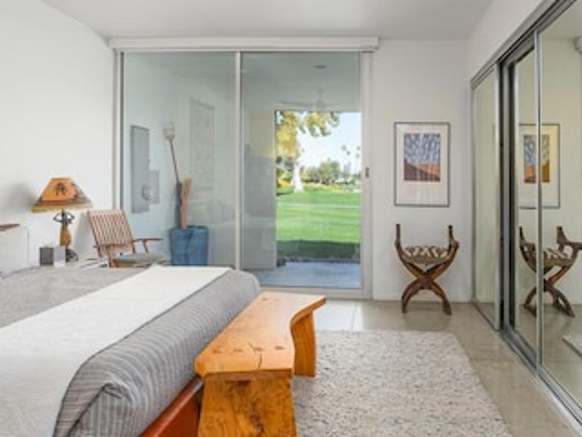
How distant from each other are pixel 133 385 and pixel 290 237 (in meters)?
3.76

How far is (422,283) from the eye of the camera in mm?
4703

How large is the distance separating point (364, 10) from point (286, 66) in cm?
125

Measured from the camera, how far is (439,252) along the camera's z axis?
4820 millimetres

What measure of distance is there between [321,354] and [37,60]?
3469mm

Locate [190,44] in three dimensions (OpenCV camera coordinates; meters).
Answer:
(-1.07, -1.89, 5.28)

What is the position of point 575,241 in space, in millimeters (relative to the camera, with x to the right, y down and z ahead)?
(1634, 129, 2649)

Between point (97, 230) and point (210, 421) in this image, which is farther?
point (97, 230)

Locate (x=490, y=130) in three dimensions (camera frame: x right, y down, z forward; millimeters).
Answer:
(1888, -833, 4396)

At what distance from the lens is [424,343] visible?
368cm

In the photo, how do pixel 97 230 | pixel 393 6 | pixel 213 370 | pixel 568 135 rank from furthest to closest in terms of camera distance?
pixel 97 230 > pixel 393 6 > pixel 568 135 > pixel 213 370

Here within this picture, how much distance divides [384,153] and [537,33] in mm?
2255

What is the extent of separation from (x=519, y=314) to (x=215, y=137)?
351 centimetres

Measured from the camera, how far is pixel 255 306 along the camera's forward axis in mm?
2975

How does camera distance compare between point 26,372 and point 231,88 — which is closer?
point 26,372

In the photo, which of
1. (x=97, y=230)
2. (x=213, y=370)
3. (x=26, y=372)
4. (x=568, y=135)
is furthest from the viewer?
(x=97, y=230)

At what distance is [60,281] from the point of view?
10.5ft

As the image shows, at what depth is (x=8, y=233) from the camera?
371 cm

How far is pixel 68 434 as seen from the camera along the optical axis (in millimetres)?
1657

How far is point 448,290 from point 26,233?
3977 millimetres

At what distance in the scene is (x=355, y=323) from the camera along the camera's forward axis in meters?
4.30

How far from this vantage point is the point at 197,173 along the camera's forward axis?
5444 mm

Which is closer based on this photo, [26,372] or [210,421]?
[26,372]
